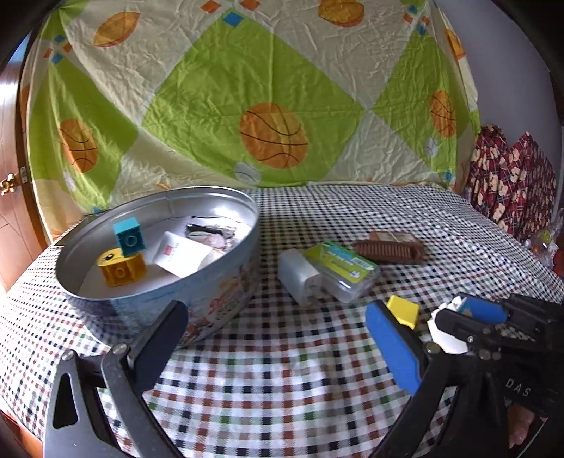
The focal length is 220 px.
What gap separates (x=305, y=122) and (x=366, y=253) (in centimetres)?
34.2

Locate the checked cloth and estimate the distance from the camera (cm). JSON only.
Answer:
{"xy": [282, 370], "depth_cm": 13.8}

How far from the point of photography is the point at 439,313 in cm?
12.2

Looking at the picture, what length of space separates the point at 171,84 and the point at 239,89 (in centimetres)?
15.4

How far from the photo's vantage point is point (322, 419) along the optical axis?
0.100 metres

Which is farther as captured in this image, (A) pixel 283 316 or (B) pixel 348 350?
(A) pixel 283 316

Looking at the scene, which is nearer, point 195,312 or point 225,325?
point 195,312

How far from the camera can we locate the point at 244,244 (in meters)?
0.176

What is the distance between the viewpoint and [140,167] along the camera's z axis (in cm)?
42.9

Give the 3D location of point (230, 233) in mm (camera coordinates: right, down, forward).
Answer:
(-57, -9, 270)

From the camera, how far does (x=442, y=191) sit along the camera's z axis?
1.629 feet

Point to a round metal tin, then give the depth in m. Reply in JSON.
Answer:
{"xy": [226, 282], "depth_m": 0.163}

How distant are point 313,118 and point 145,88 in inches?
15.55

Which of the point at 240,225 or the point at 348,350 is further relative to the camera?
the point at 240,225

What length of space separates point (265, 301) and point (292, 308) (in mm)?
27

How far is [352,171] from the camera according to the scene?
0.518 meters

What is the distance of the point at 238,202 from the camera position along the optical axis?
0.300 metres

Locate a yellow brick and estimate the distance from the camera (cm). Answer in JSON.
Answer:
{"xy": [120, 270], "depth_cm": 20.2}

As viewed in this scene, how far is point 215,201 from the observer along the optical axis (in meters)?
0.329

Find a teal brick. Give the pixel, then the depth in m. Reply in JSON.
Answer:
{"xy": [127, 237], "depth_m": 0.202}

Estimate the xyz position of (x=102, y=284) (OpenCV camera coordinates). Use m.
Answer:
(-0.222, 0.056, 0.206)
